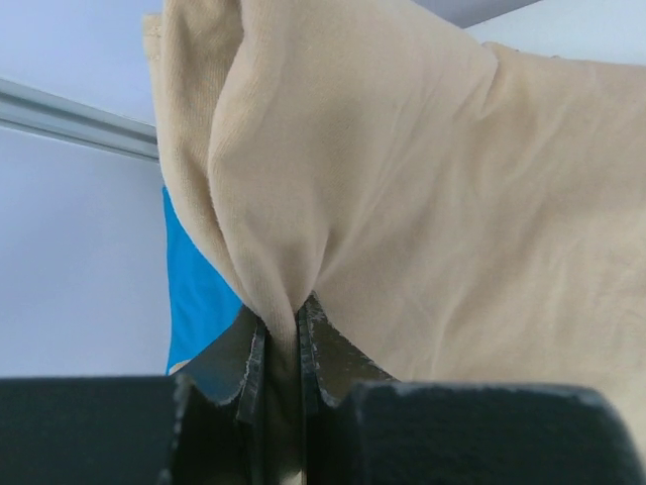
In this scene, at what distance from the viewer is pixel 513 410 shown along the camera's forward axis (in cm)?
3.4

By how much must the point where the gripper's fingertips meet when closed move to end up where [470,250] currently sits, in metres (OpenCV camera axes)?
(0.086, -0.015, 0.075)

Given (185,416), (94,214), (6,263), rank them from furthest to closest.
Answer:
(94,214) > (6,263) > (185,416)

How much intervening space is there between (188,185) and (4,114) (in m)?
0.363

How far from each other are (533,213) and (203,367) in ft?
0.661

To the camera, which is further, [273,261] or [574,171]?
[574,171]

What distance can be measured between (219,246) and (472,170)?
15.5 centimetres

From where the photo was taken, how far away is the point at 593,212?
0.233 meters

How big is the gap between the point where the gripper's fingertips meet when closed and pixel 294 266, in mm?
32

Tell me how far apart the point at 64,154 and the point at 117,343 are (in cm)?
18.9

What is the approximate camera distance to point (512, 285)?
0.229 meters

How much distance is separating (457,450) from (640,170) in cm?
25.1

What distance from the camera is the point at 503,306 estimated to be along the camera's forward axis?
0.228 meters

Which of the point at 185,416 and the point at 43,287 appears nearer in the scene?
the point at 185,416

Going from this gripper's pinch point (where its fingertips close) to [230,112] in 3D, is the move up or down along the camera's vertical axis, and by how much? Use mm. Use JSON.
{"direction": "up", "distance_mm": 47}

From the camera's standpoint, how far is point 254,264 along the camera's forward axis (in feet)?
0.342

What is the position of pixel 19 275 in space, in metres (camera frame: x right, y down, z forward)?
(-0.268, 0.029, 0.367)

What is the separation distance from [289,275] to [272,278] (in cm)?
1.1

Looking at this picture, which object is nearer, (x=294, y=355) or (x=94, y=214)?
(x=294, y=355)

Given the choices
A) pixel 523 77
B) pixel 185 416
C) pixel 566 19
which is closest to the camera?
pixel 185 416

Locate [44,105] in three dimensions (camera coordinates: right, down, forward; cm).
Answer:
(-25.2, -12.4, 37.9)

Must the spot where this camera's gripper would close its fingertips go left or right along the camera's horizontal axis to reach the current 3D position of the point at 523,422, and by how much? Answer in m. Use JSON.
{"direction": "right", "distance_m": 0.029}

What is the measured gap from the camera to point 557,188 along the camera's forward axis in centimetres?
23.3

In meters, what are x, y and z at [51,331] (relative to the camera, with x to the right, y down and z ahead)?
(-0.248, 0.081, 0.382)

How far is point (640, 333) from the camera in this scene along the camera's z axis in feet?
0.729

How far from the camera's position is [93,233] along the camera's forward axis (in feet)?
1.366

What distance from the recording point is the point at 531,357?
22.8cm
